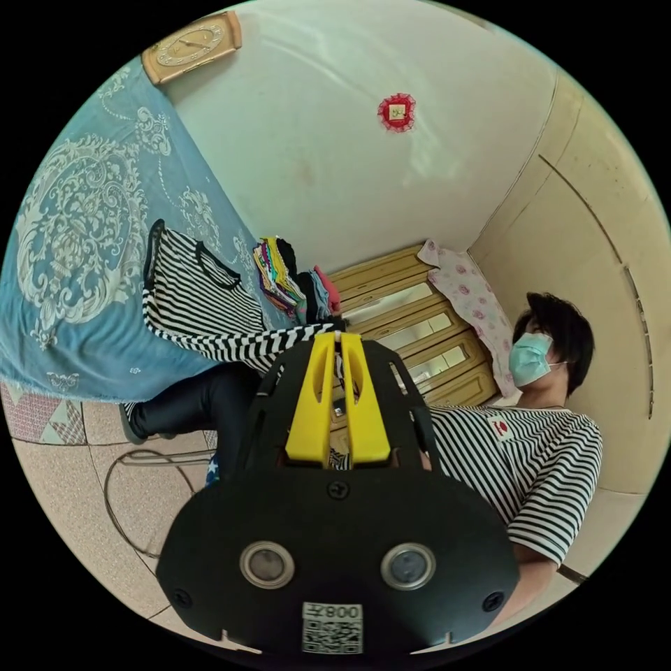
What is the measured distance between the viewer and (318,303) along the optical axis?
5.364 feet

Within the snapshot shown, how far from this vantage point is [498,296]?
2.394 m

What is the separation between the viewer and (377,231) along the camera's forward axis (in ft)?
5.833

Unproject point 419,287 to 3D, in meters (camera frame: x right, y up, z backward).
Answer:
(0.928, 0.607, -2.078)

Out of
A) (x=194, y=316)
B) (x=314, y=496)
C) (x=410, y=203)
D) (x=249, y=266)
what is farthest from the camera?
(x=410, y=203)

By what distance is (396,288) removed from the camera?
2.070 metres

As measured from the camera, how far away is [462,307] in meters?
1.896

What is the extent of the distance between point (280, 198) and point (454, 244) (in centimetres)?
257.1

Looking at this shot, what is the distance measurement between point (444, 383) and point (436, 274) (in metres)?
1.219

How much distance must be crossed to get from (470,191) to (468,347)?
171.9 centimetres

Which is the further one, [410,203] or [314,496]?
[410,203]

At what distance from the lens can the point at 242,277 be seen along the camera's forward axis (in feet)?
2.884

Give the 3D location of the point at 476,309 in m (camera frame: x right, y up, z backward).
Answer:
(1.538, 0.346, -1.855)

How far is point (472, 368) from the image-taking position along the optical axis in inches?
72.41

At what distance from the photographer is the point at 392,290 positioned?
2067mm

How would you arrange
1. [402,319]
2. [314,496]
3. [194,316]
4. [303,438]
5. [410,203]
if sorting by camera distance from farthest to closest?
[402,319] > [410,203] > [194,316] > [303,438] > [314,496]

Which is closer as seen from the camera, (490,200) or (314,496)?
(314,496)

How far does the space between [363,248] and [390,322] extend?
0.856 m

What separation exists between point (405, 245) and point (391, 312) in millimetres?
915

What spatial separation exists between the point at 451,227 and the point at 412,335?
1538 millimetres

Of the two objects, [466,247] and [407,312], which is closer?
[407,312]

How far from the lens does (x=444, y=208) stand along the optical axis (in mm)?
1662

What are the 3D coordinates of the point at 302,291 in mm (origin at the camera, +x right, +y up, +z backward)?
(-250, 344, -1336)
